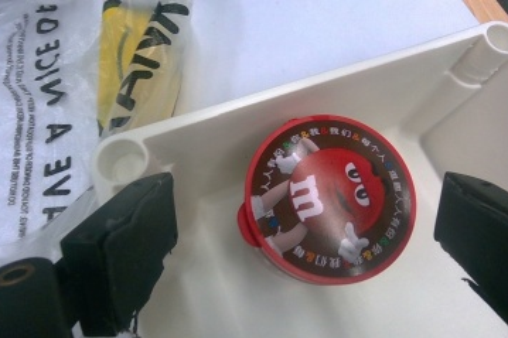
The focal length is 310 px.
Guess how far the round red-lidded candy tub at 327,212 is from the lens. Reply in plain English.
The depth of the round red-lidded candy tub at 327,212 is 107 mm.
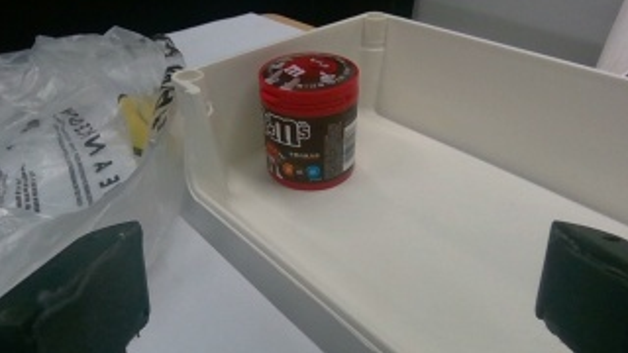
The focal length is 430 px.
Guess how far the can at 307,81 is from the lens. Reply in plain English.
The depth of the can at 307,81 is 256 mm.
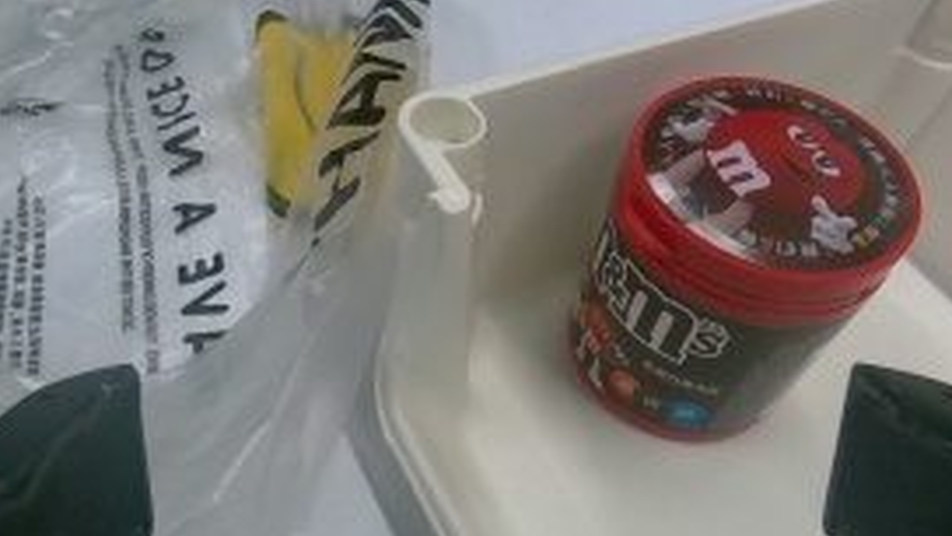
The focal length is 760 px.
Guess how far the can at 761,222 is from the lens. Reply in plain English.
The depth of the can at 761,222 is 157 mm.
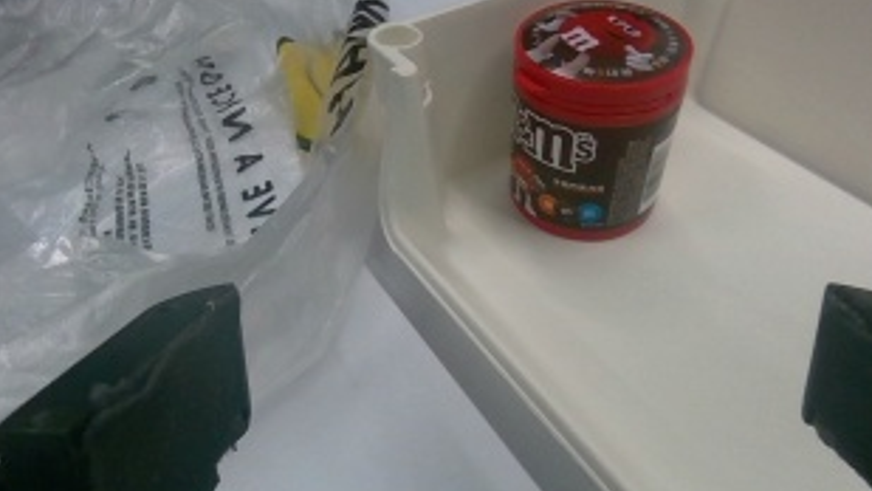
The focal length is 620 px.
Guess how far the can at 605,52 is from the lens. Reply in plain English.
The depth of the can at 605,52 is 211 mm.
